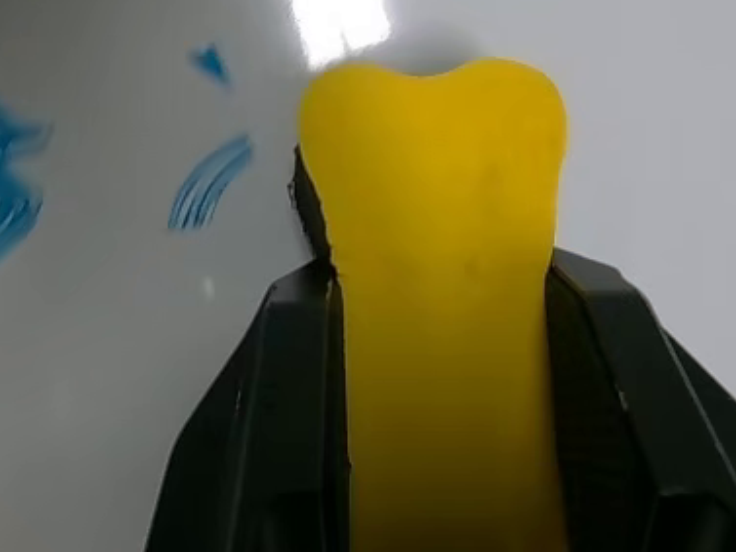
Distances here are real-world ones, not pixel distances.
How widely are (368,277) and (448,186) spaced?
0.01 meters

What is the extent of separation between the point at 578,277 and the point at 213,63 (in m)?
0.06

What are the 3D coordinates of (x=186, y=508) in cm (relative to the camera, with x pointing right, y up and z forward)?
(-1.5, -1.9, 6.3)

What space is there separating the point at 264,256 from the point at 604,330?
5.4 centimetres

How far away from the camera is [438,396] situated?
0.09 meters

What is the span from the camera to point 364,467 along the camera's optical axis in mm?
84

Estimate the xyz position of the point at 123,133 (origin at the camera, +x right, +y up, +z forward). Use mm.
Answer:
(-36, 21, 112)

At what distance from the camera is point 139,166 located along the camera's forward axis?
11.2 centimetres

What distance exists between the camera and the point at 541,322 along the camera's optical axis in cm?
8.7

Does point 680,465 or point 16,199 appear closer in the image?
point 680,465

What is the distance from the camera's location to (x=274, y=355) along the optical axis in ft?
0.24

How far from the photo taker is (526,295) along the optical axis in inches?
3.43

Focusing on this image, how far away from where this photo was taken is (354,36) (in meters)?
0.11

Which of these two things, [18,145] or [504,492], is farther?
[18,145]

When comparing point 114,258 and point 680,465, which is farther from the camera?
point 114,258

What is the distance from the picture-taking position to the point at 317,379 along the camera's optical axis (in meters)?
0.07

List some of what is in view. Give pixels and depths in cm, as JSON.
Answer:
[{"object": "yellow eraser", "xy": [442, 309], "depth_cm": 8.6}]
